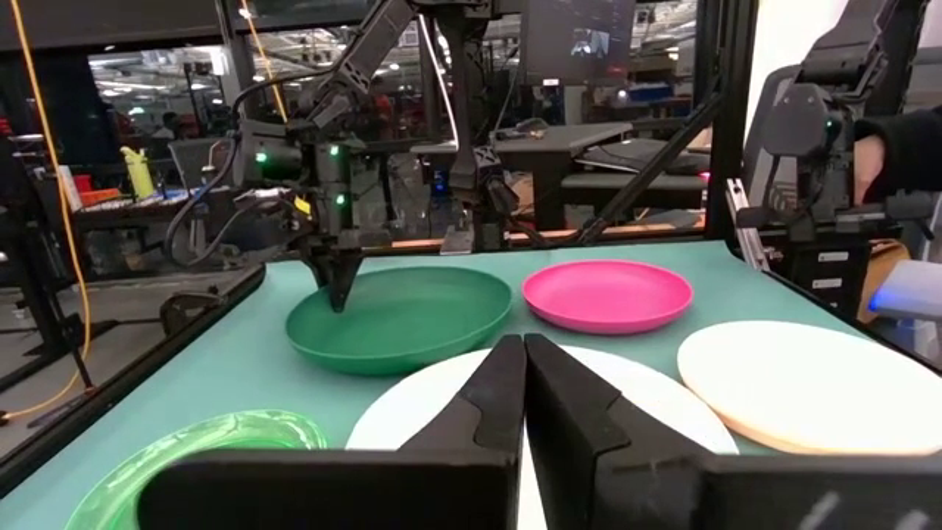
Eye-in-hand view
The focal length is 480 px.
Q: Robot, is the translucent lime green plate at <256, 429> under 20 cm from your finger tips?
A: No.
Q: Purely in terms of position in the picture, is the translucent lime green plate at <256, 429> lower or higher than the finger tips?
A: Lower.
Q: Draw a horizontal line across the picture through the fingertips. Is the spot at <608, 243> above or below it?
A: Above.
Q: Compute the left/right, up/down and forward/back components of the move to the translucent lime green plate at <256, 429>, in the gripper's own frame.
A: Left 19.2 cm / down 20.4 cm / forward 22.7 cm.
